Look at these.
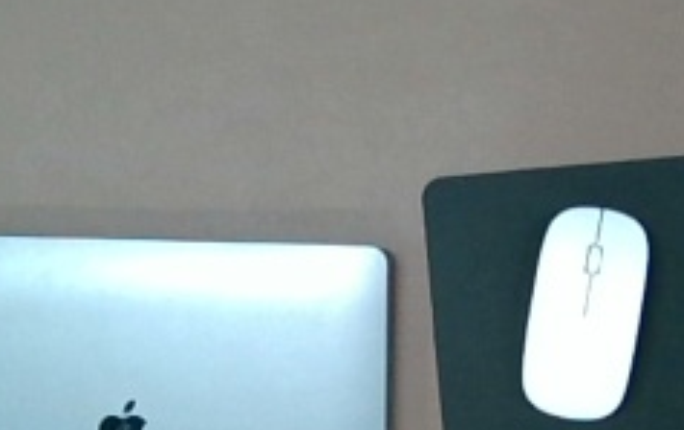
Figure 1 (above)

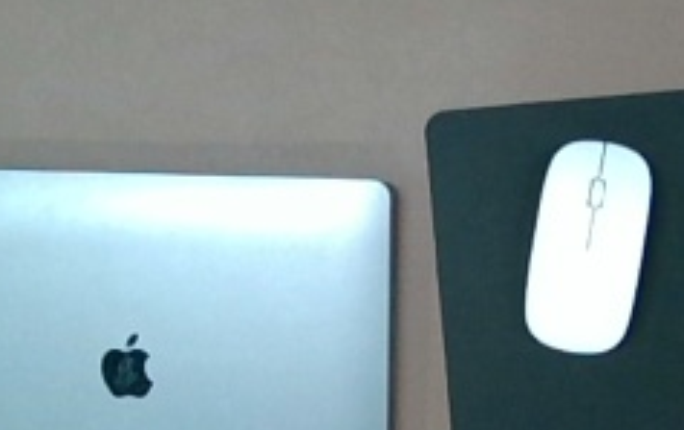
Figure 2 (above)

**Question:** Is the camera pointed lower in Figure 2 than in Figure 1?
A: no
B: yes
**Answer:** B

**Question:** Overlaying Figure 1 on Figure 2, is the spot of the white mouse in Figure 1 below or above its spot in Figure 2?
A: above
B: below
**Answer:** B

